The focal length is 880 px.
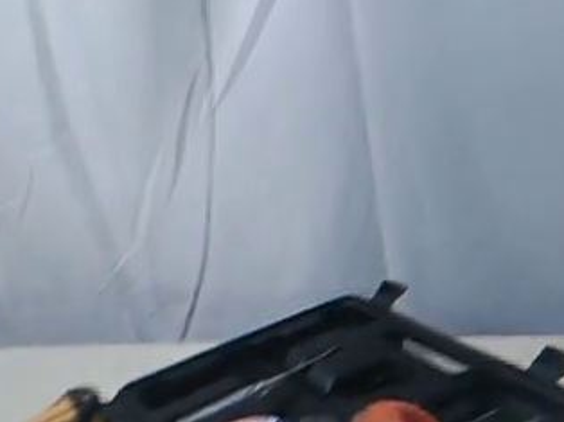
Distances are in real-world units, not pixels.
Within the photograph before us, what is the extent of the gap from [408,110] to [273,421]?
299 millimetres

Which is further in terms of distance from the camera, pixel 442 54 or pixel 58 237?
pixel 58 237

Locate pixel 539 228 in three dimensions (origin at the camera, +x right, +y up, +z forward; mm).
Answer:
(217, -15, 731)

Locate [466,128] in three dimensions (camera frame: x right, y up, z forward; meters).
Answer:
(0.152, 0.069, 0.726)

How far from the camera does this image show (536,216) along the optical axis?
729mm

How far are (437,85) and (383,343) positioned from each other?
0.715 feet

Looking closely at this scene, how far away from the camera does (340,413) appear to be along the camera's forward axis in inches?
23.11

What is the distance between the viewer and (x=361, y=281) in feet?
2.64

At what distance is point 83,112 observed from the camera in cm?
85.4

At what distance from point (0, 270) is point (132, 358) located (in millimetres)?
232

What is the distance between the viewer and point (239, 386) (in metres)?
0.65

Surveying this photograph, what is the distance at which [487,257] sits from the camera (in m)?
0.75

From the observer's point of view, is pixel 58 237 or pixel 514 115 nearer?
pixel 514 115

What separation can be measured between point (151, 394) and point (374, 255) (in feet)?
0.81

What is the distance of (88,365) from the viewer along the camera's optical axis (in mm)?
797

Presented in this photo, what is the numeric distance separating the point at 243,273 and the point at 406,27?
0.28 metres

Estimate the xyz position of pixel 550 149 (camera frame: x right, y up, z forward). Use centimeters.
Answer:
(21.8, 5.0, 70.8)

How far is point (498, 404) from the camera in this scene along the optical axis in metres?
0.57

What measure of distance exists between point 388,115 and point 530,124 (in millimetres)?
118

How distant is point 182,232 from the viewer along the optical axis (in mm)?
858
